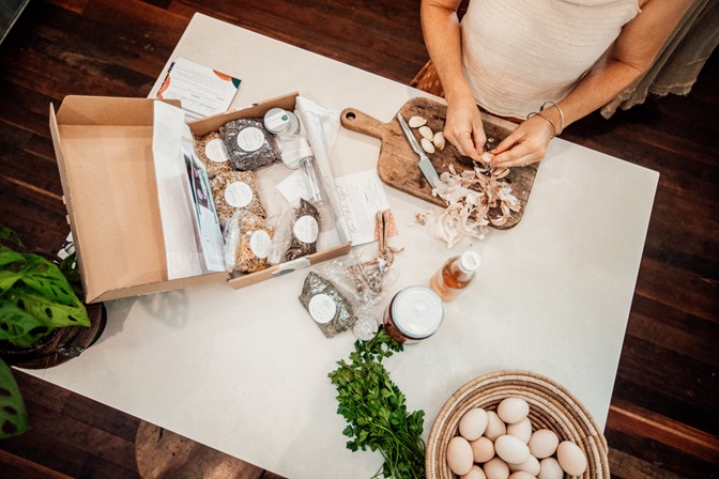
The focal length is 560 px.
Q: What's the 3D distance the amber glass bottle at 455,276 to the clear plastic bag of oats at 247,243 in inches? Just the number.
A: 14.4
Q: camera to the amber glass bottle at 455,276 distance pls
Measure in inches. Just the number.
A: 37.6
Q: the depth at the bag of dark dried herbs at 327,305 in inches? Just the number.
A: 39.0
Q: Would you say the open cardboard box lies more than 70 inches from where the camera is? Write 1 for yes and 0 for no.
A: 0
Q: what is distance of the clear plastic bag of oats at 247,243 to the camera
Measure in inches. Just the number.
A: 38.5
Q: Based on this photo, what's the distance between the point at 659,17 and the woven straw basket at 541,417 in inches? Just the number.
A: 27.4
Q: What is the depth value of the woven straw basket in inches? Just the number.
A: 37.3
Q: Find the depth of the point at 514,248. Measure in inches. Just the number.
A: 42.2
